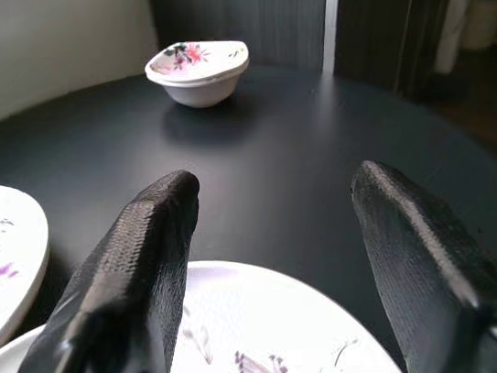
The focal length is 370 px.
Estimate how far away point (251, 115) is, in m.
0.449
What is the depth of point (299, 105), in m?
0.458
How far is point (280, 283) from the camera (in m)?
0.200
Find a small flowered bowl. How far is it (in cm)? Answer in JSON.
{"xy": [197, 67], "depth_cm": 53.7}
